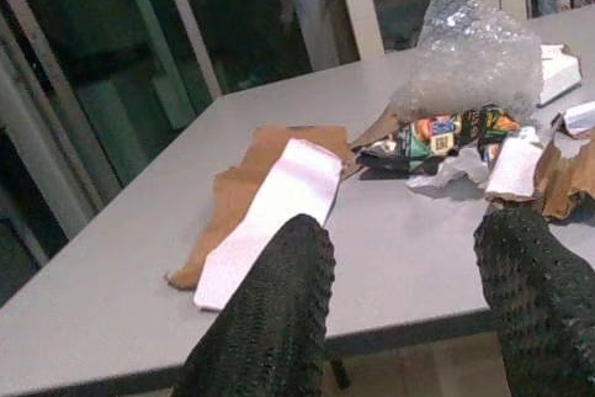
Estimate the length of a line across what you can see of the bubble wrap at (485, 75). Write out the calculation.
Real size ≈ 10.0 cm
Endpoints: (416, 49), (538, 96)
Apparent size = sqrt((538 - 416)^2 + (96 - 49)^2) = 131 px
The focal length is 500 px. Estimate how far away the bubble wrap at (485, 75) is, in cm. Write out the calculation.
Distance from the camera = focal length * real size / apparent size = 500 * 10.0 / 131 = 38.2 cm
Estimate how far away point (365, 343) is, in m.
0.25
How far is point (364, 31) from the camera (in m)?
1.18
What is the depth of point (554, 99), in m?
0.47
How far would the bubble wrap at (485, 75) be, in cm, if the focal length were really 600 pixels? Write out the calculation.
Distance from the camera = focal length * real size / apparent size = 600 * 10.0 / 131 = 45.8 cm
